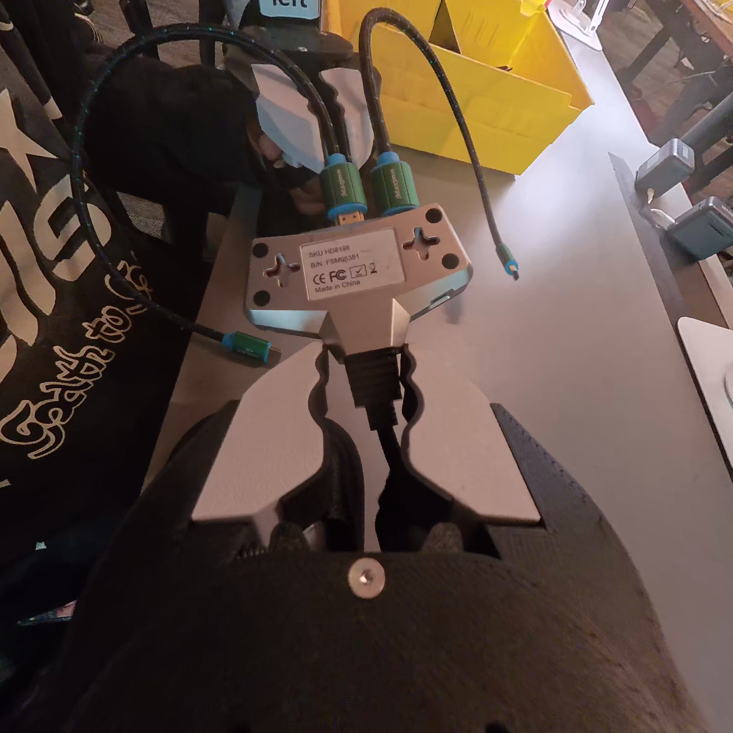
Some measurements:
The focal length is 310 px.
Is the spot at pixel (460, 518) more distant from the camera than 0.2 m? Answer yes or no.
no

Let me check the distance from the spot at pixel (39, 439) to the spot at pixel (493, 395).
Roughly 0.352 m.

Does the camera see the spot at pixel (493, 395) from a shorter distance than the spot at pixel (452, 458)? Answer yes or no.
no

Depth check: which is nearer the camera, the spot at pixel (39, 439) or the spot at pixel (48, 69)?
The spot at pixel (39, 439).

Estimate how far the spot at pixel (452, 458) lies from the spot at pixel (555, 447) in the physical scene.
About 0.272 m.

Which object lies further away from the lens, the spot at pixel (555, 447) or the spot at pixel (212, 467)?
The spot at pixel (555, 447), it's more distant.

